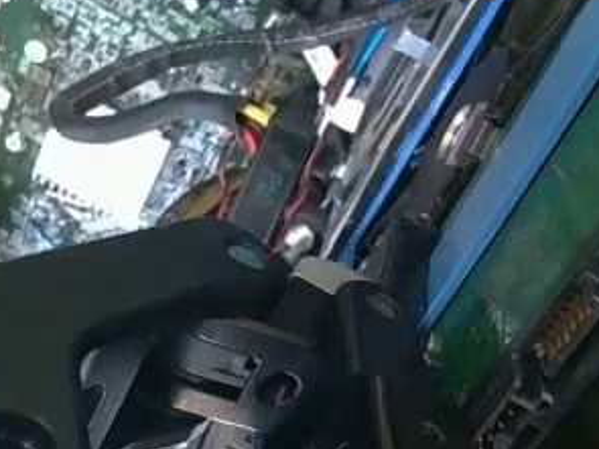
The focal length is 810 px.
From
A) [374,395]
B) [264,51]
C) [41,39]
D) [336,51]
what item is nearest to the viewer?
[374,395]

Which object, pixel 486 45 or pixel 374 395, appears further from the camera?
pixel 486 45

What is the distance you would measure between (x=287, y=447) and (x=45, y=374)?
0.132ft

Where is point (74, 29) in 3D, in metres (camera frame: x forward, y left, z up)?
(0.336, 0.085, 0.073)

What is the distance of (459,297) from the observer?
130 mm

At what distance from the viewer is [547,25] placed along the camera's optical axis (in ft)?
0.480

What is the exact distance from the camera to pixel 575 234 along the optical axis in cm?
10.4

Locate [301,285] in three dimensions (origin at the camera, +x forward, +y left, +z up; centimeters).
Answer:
(11.8, 0.0, -0.9)

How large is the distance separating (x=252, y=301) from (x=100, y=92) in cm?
9.7

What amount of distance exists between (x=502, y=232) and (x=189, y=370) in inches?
2.11

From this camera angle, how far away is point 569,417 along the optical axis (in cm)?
10.1

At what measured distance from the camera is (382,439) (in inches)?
3.32

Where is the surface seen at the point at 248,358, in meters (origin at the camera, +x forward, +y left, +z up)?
(0.106, 0.006, -0.017)

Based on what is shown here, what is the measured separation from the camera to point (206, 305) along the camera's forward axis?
0.102m

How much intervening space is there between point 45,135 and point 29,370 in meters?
0.292

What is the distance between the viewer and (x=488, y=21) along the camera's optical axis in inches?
6.85

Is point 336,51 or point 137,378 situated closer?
point 137,378

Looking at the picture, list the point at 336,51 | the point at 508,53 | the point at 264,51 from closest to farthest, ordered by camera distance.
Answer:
the point at 508,53 < the point at 264,51 < the point at 336,51

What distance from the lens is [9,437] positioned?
73 millimetres

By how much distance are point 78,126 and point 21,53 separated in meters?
0.179

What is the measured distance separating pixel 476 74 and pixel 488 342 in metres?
0.074

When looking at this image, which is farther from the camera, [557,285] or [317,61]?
[317,61]

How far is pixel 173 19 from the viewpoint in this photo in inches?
12.90
